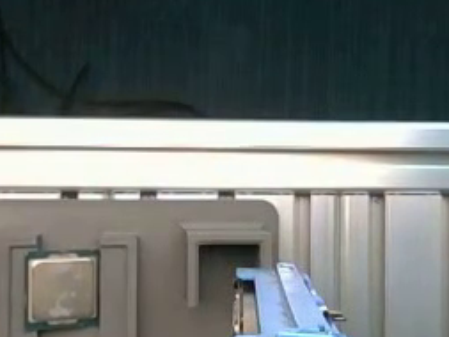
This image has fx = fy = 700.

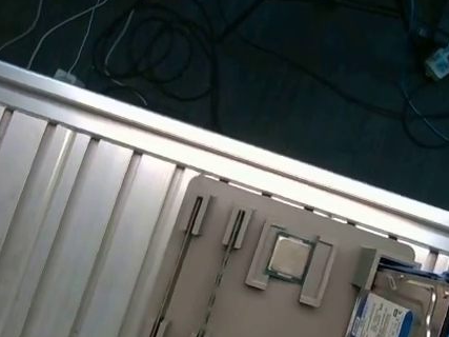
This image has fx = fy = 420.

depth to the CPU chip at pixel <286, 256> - 13.8 inches
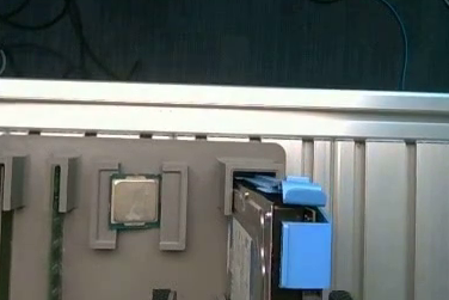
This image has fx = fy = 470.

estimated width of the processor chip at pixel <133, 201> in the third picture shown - 1.3 inches
